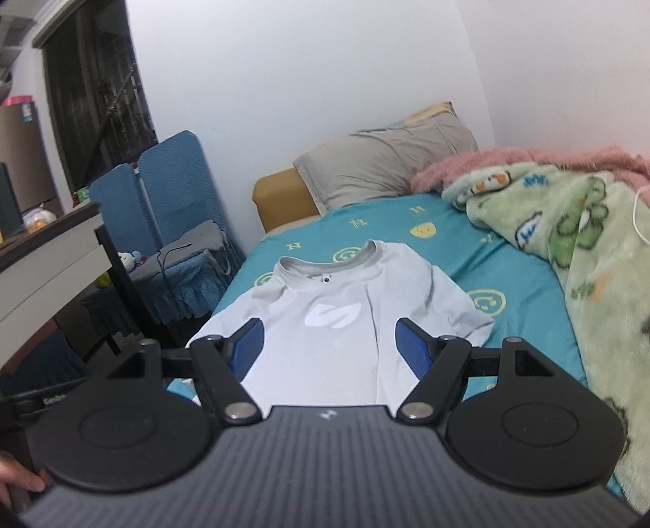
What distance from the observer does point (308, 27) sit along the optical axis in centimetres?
103.2

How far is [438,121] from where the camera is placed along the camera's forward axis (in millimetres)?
1050

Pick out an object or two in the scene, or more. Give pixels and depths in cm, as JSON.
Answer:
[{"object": "green cartoon blanket", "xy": [588, 252], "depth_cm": 32.6}, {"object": "folded grey cloth", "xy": [190, 244], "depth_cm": 118.1}, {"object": "pink fleece", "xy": [497, 157], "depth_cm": 69.1}]

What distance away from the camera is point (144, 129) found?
4.188ft

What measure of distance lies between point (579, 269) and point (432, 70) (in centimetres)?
110.4

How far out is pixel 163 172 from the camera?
1.26m

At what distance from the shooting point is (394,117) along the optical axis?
1172 millimetres

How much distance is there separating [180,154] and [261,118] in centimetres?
42.4

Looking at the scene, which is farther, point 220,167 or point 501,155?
point 220,167

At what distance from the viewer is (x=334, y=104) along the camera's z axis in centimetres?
116.6

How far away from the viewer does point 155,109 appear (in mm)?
1182

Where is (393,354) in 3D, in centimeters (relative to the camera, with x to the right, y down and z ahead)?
(8.1, 13.1, 36.5)

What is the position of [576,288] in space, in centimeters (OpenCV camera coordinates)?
(35.6, 5.3, 32.7)

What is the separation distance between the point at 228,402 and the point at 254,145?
1.33 meters

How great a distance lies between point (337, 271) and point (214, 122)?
100.3 centimetres

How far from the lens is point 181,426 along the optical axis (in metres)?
0.05

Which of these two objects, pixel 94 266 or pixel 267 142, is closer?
pixel 94 266
